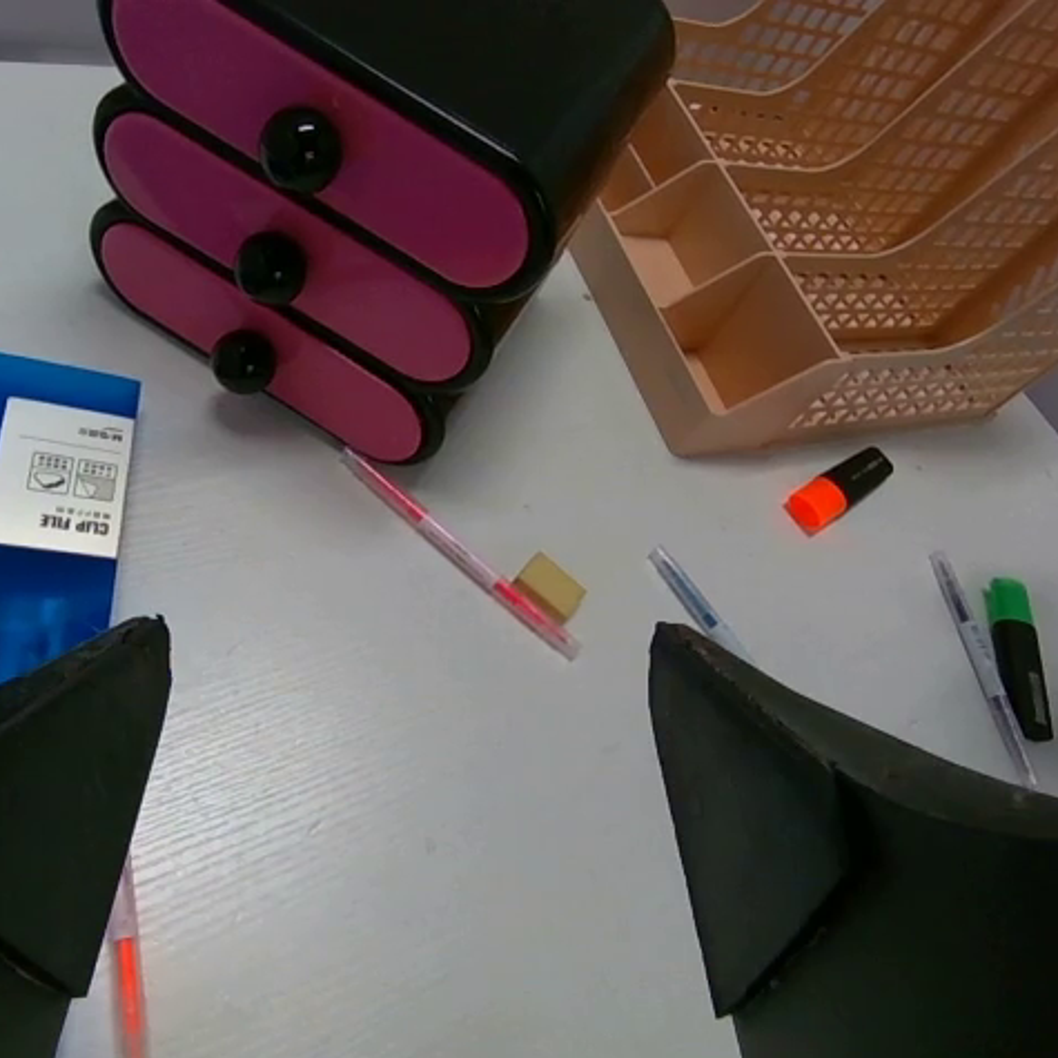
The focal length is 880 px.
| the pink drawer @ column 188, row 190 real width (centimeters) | 4 |
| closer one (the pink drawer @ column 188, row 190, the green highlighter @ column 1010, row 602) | pink drawer |
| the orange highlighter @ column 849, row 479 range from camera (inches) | 22 |
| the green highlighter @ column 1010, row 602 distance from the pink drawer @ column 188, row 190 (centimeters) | 54 |
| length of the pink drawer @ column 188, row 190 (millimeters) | 190 |
